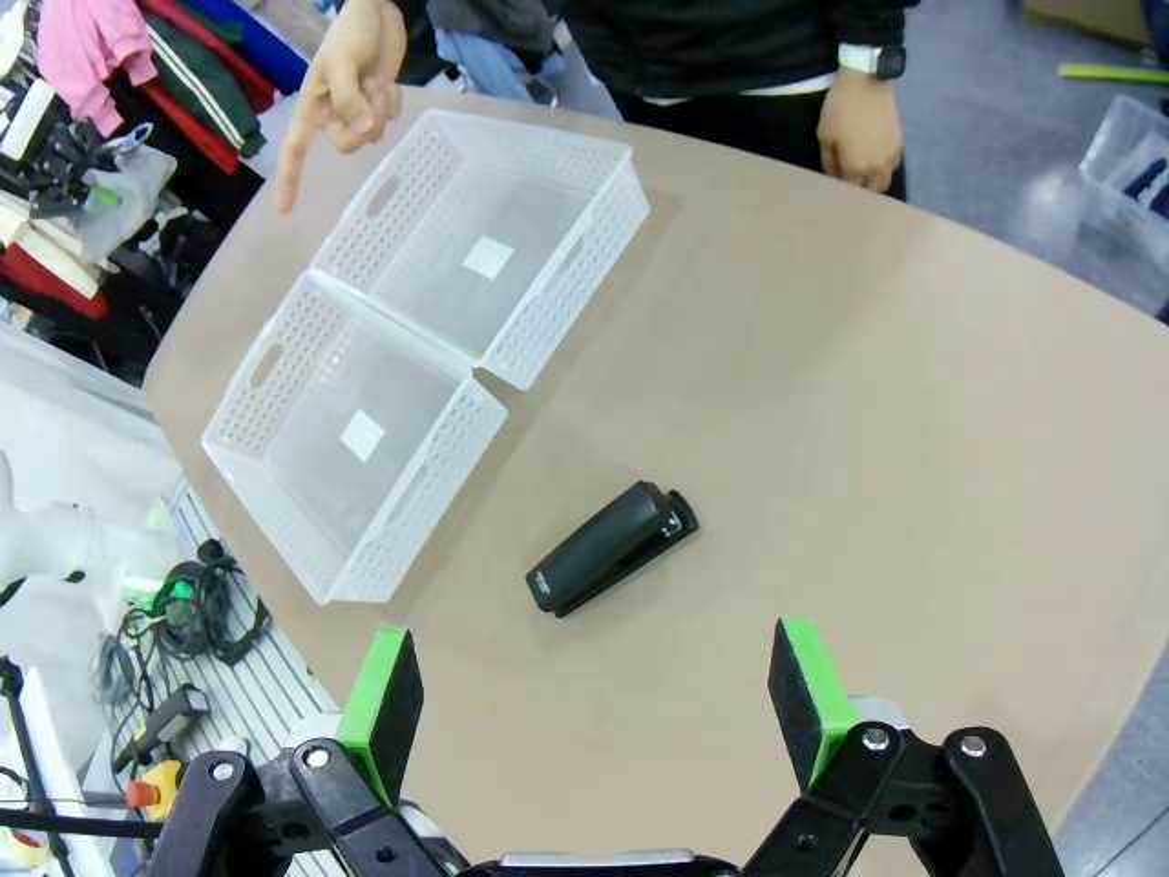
The estimated length of the black stapler at 643,521 is 0.119m.
The distance from the camera to the black stapler at 643,521 comes out to 0.416m.
